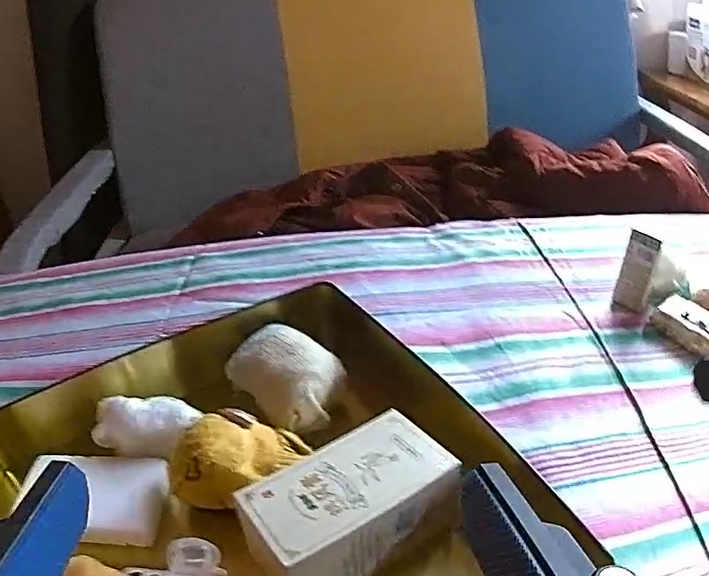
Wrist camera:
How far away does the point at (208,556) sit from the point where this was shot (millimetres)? 233 millimetres
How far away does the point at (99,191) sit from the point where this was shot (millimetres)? 1055 millimetres
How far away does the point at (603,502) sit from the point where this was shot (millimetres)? 271 millimetres
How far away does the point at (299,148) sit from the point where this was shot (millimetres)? 1022 millimetres
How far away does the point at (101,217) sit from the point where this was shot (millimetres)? 1068 millimetres
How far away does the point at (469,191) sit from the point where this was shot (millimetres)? 860 millimetres
